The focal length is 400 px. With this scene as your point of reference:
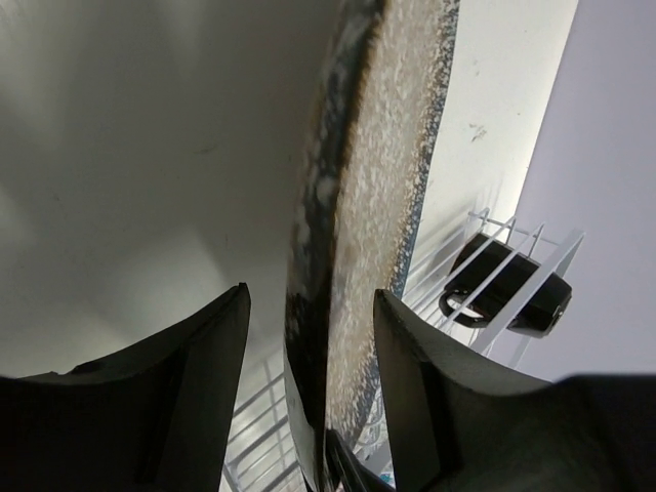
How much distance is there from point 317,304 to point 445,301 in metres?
0.31

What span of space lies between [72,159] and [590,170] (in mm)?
563

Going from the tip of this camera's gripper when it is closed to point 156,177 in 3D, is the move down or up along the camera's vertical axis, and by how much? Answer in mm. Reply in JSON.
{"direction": "up", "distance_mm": 48}

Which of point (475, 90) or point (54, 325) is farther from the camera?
point (475, 90)

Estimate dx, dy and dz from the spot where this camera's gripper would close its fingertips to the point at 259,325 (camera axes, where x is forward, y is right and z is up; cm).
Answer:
(12.4, -3.9, -3.5)

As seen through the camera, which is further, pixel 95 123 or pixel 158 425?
pixel 95 123

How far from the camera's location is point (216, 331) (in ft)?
0.35

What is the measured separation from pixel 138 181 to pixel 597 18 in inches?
19.12

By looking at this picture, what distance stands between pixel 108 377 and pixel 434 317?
0.54 meters

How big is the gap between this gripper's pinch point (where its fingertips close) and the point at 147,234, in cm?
8.4

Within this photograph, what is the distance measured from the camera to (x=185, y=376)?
0.272ft

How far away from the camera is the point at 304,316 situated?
14.1 cm

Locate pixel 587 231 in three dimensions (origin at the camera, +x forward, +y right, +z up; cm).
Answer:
(55.4, 36.5, 2.4)

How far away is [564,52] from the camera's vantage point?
17.83 inches

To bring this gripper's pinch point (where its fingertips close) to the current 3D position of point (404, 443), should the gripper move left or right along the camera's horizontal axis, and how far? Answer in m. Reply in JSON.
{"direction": "right", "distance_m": 0.024}

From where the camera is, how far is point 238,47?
0.17 metres

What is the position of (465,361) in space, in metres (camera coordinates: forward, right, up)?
(0.081, 0.028, -0.023)

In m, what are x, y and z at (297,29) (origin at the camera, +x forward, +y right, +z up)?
(0.186, -0.013, 0.102)

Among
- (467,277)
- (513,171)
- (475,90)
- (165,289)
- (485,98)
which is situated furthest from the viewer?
(513,171)

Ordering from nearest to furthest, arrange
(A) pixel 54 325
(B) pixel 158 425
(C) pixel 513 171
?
(B) pixel 158 425 → (A) pixel 54 325 → (C) pixel 513 171

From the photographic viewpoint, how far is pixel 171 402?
0.08 meters

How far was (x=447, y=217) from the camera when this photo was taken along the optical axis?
430mm

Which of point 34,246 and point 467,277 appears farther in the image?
point 467,277

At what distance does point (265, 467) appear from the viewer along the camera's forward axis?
1.296 ft

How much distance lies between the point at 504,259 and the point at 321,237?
32.0cm

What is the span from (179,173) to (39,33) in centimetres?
6.9

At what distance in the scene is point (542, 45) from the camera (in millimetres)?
400
